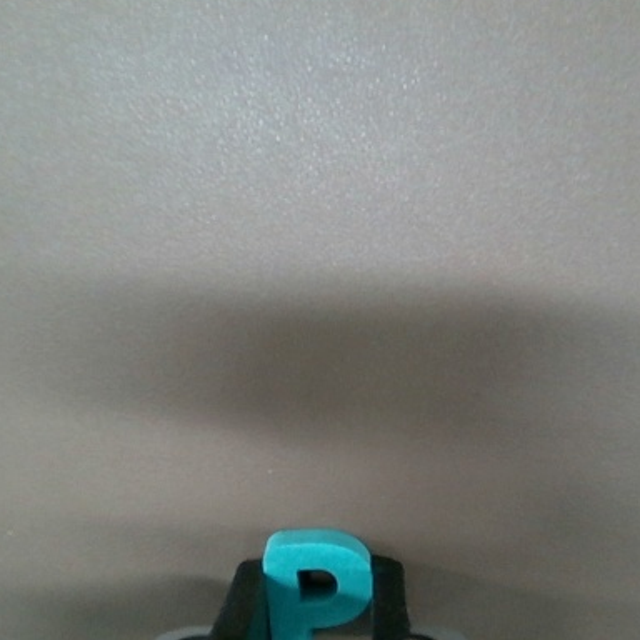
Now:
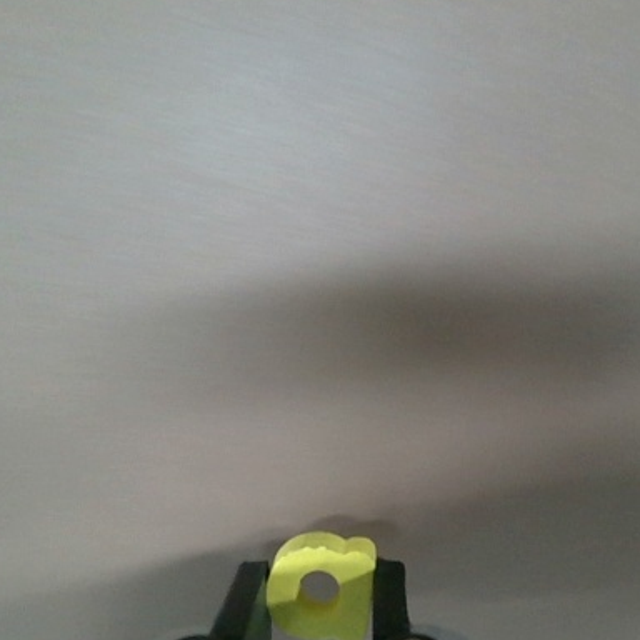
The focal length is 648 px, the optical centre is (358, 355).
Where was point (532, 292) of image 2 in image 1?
[545, 623]
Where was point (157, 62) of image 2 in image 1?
[293, 282]
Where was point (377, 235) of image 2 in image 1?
[430, 522]
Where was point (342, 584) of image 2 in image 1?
moved
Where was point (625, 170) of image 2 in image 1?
out of view
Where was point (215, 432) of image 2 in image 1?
hidden
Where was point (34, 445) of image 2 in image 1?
out of view
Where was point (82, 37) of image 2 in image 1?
[229, 226]
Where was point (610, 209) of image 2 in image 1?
out of view
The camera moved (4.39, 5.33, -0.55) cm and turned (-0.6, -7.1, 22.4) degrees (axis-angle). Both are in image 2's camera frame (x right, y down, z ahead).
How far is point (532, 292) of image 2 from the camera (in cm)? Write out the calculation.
Match in image 1: (545, 623)
Lens distortion: small
Without the rotation = (545, 623) rotated by (0.6, 7.1, -22.4) degrees = (726, 518)
Parallax in y = 518 - 292 = 226 px
Pixels from centre = 518 - 355 = 163 px
Depth = (focal length * move down - pixels from centre * move ahead) / parallax = (648 * 5.33 - 163 * (-0.55)) / 226 = (3453.84 - (-89.65)) / 226 = 3543.49 / 226 = 15.7 cm
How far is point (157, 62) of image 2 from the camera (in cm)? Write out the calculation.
Match in image 1: (293, 282)
Lens distortion: small
Without the rotation = (293, 282) rotated by (0.6, 7.1, -22.4) degrees = (347, 290)
Parallax in y = 290 - 62 = 228 px
Pixels from centre = 290 - 355 = -65 px
Depth = (focal length * move down - pixels from centre * move ahead) / parallax = (648 * 5.33 - (-65) * (-0.55)) / 228 = (3453.84 - 35.75) / 228 = 3418.09 / 228 = 15.0 cm
